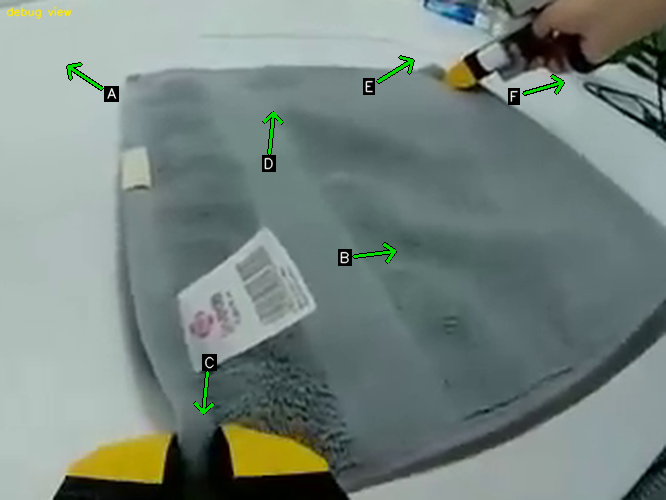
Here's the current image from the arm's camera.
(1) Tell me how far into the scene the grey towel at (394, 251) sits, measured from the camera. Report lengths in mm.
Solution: Around 199 mm.
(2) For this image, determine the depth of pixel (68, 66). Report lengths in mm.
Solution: Around 357 mm.
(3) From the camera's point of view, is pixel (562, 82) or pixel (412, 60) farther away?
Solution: Pixel (562, 82).
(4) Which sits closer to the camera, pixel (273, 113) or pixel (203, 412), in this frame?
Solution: Pixel (203, 412).
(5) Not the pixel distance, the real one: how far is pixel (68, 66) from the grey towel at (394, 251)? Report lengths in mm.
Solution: Around 383 mm.
